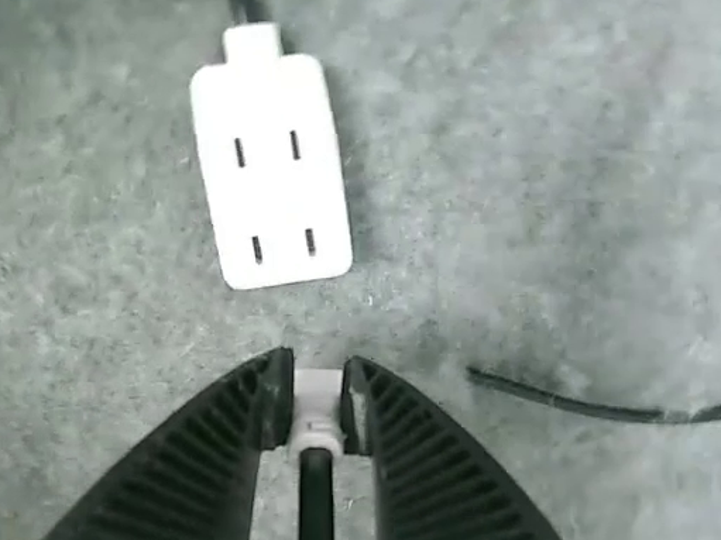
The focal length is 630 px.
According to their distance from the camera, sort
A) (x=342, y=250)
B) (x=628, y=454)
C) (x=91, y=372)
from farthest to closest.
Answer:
(x=628, y=454) > (x=91, y=372) > (x=342, y=250)

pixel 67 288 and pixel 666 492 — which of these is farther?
pixel 666 492

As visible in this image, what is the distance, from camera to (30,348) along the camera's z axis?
0.168 meters

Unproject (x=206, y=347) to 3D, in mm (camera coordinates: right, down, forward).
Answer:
(-42, 21, 173)

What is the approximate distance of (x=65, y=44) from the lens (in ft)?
0.467

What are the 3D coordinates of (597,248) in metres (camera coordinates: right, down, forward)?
(0.064, -0.006, 0.173)

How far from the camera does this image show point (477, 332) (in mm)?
179

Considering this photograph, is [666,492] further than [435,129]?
Yes

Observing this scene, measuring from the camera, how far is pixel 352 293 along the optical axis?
0.562 feet

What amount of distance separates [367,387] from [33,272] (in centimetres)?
9.5

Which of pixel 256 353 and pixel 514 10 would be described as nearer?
pixel 514 10

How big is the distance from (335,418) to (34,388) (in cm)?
9.7

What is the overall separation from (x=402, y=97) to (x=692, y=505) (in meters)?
0.166

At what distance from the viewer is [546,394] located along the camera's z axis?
187mm

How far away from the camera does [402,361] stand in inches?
7.11

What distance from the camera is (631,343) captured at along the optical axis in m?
0.185

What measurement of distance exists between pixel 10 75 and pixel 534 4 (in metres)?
0.121

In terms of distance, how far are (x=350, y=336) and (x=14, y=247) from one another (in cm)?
8.8

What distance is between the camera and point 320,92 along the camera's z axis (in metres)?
0.137

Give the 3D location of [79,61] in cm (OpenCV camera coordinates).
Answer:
(-6.3, -4.7, 14.4)

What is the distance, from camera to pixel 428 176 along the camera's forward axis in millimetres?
162

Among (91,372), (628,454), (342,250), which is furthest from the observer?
(628,454)

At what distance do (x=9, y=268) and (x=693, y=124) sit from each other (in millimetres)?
176
